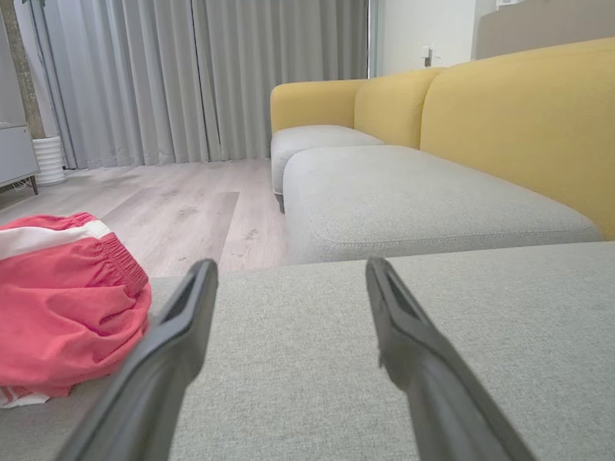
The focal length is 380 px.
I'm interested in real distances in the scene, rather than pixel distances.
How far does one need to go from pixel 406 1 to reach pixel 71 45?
2.84m

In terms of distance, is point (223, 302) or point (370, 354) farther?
point (223, 302)

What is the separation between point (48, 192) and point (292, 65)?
91.70 inches

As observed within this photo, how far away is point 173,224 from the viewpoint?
1841 mm

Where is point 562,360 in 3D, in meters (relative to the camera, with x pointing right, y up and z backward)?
(0.187, -0.096, -0.278)

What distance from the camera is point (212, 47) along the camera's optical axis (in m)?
3.39

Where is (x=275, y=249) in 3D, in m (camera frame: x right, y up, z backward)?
(-0.131, -0.076, -1.516)

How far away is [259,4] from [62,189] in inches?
89.91

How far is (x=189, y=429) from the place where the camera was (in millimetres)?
233

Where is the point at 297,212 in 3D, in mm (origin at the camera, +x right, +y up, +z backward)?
(-26, 46, -963)

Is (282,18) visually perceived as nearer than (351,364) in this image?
No

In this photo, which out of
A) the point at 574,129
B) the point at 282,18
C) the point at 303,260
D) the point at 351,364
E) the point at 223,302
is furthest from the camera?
the point at 282,18

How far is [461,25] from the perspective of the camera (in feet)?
6.21

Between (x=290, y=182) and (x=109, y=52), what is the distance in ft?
9.84

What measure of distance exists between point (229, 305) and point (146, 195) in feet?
7.47

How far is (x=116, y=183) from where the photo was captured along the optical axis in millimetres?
2835

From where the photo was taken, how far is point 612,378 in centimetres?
25.9

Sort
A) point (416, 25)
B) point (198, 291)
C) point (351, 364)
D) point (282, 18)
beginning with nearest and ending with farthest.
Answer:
point (198, 291) < point (351, 364) < point (416, 25) < point (282, 18)

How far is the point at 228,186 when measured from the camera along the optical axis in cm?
259.8

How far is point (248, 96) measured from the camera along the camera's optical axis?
3552 millimetres

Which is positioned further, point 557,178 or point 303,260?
point 557,178

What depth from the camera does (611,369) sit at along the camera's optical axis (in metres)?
0.27

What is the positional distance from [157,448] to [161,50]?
12.776 ft
